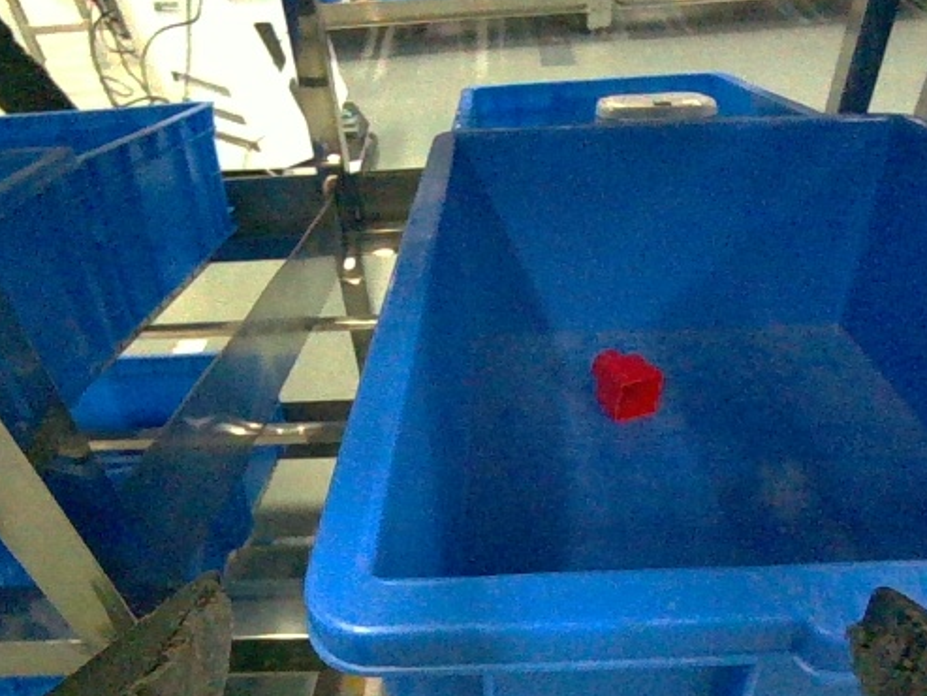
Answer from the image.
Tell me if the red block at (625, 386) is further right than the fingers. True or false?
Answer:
True
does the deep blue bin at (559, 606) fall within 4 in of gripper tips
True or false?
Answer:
True
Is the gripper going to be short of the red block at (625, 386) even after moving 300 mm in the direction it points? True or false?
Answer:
True
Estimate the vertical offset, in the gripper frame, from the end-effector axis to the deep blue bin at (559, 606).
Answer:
Down by 1.8 in
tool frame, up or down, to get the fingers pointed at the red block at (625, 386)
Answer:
Down
